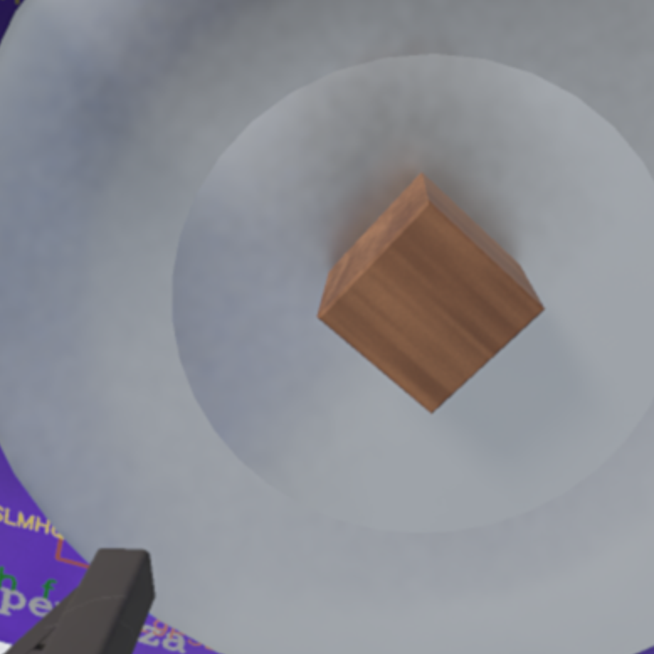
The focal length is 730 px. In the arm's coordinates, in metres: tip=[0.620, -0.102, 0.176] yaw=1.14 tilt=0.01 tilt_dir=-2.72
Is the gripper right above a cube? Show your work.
Cube: pixel (427, 295)
Where the gripper would land: (418, 367)
Error right in the image ≈ 0.001 m
Error up in the image ≈ 0.019 m
Image right, in the arm's axes = (cos(yaw), sin(yaw)) = (cos(1.14), sin(1.14)) = (0.418, 0.909)
Image up, in the arm's axes = (-sin(yaw), cos(yaw)) = (-0.909, 0.418)
Move = error right × image right + error up × image up = 0.001 × (0.418, 0.909) + 0.019 × (-0.909, 0.418) = (-0.017, 0.009) m
New position = tip + move = (0.620, -0.102) + (-0.017, 0.009) = (0.603, -0.093) m
Length of the move = √((-0.017)² + 0.009²) = 0.019 m
Lined up (within 0.02 m)? 0.019 < 0.02, so yes
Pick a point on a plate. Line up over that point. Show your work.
Plate: pixel (570, 130)
Where the gripper would land: (418, 367)
Error right in the image ≈ 0.041 m
Error up in the image ≈ 0.054 m
Image right, in the arm's axes = (cos(yaw), sin(yaw)) = (cos(1.14), sin(1.14)) = (0.418, 0.909)
Image up, in the arm's axes = (-sin(yaw), cos(yaw)) = (-0.909, 0.418)
Move = error right × image right + error up × image up = 0.041 × (0.418, 0.909) + 0.054 × (-0.909, 0.418) = (-0.032, 0.060) m
New position = tip + move = (0.620, -0.102) + (-0.032, 0.060) = (0.588, -0.042) m
Length of the move = √((-0.032)² + 0.060²) = 0.068 m
Lined up already (within 0.02 m)? 0.068 ≥ 0.02, so no
